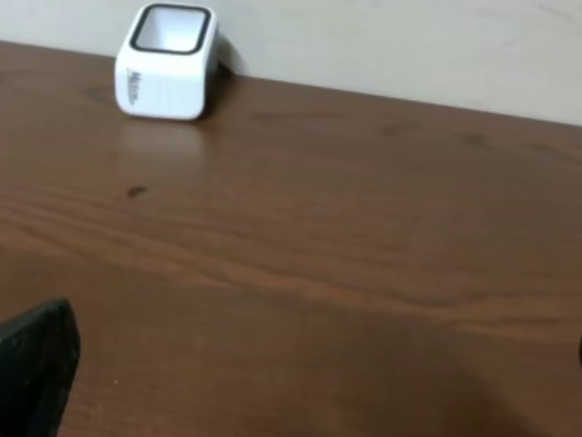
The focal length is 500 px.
(1) Lateral offset direction of the small white scanner relative to the TCP: left or right?
Solution: left
(2) How far must I push the gripper forward so the fingertips line up with the small white scanner (cm)? Just the number.
Solution: 40.8
